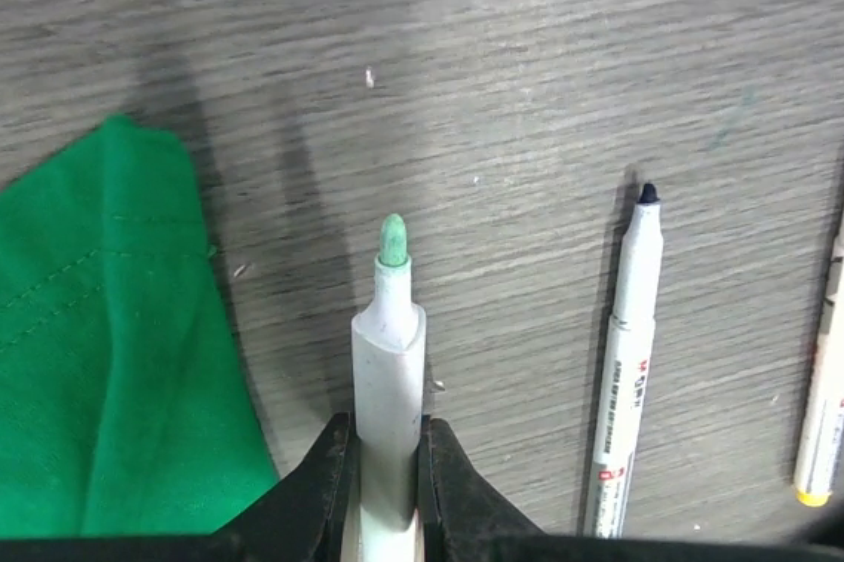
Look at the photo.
Operator: In gripper-forward terms, how far away is the teal-tipped pen from the tips (cm)?
Robot: 0.6
Operator: lateral offset of the green cloth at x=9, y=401 from the gripper fingers (cm)? Count right as positive.
Robot: -6.8
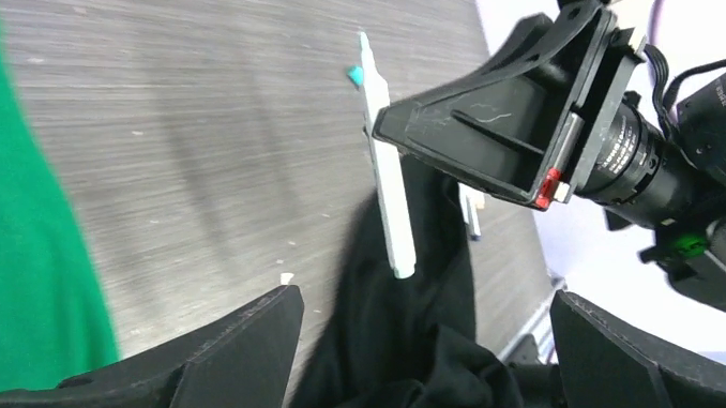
Operator: In gripper-forward terms, how far away is the green cloth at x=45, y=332 from the tips (cm)?
Robot: 1.9
Operator: lateral offset of the white pen at x=376, y=96 from the gripper fingers (cm)? Use signs: + is right.
Robot: -2.3
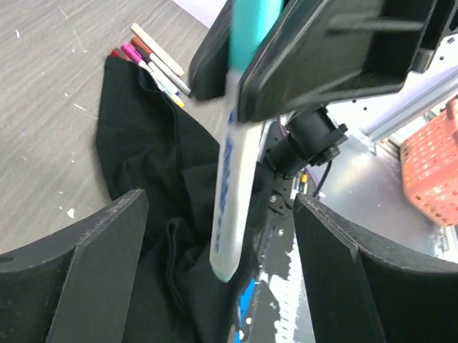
Operator: In gripper-forward terms, how far away is the black cloth at x=156, y=148 from the tips (cm)?
Robot: 22.3
Operator: lateral offset of the black cloth at x=156, y=148 from the gripper fingers (cm)? Count right as positive.
Robot: -8.8
